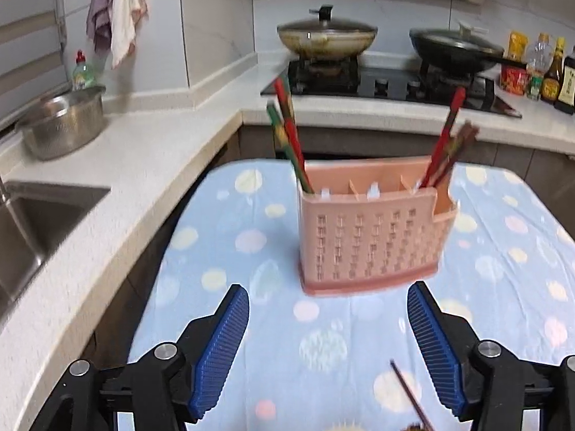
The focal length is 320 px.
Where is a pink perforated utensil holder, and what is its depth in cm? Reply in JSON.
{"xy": [361, 242], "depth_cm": 33.2}
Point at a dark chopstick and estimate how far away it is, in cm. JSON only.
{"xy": [429, 429], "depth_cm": 23.6}
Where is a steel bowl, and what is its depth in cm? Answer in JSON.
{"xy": [62, 121], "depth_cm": 51.4}
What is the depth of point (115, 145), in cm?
58.9
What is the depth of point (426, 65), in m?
1.016
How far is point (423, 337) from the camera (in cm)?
9.9
